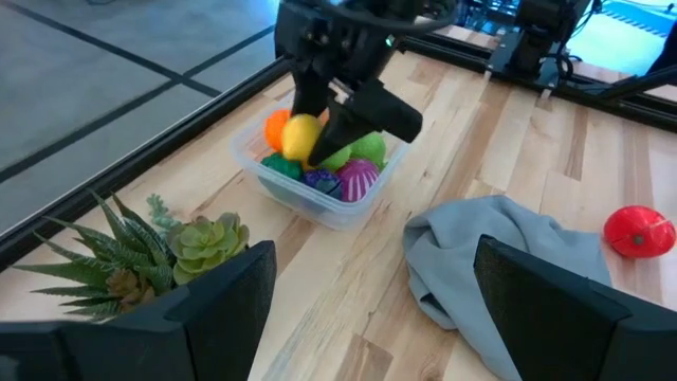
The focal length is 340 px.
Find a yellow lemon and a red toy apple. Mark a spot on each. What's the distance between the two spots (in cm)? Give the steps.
Yellow lemon: pixel (302, 128), depth ≈ 33.7 cm
Red toy apple: pixel (640, 234), depth ≈ 36.0 cm
Gap across the image ≈ 37.2 cm
Depth gap = 36.0 - 33.7 = 2.3 cm
Straight-line distance = √(gap across the image² + depth gap²) = √(37.2² + 2.3²) = 37.3 cm
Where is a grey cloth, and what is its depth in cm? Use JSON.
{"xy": [442, 232], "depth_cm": 33.4}
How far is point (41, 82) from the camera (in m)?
2.008
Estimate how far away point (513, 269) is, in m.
0.085
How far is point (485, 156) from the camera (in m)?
0.489
